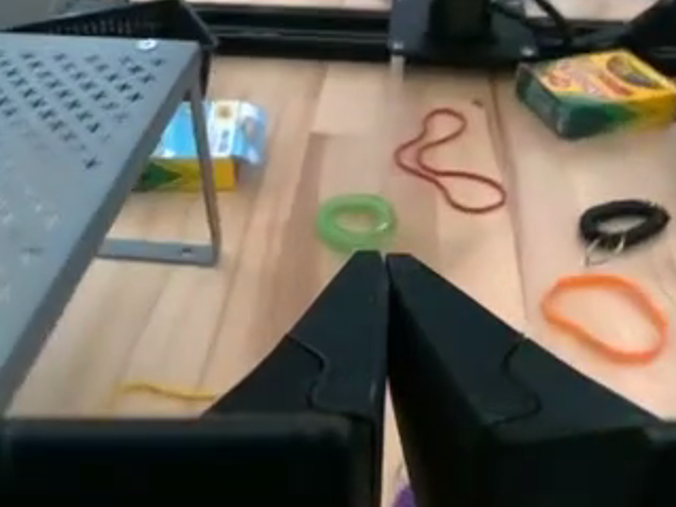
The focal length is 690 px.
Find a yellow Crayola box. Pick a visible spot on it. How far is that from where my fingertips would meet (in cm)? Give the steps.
Where the fingertips would meet: pixel (387, 290), depth ≈ 11.0 cm
Yellow Crayola box: pixel (598, 92), depth ≈ 50.7 cm
Forward = object depth − fingertip depth = 50.7 − 11.0 = 39.7 cm
Right of the fingertips ≈ 19.3 cm
Down from the fingertips ≈ -7.6 cm
Total distance = √(forward² + right² + down²) = √(39.7² + 19.3² + (-7.6)²) = 44.8 cm
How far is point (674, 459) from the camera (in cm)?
3.5
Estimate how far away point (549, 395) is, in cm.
6.2
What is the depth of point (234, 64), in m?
0.607
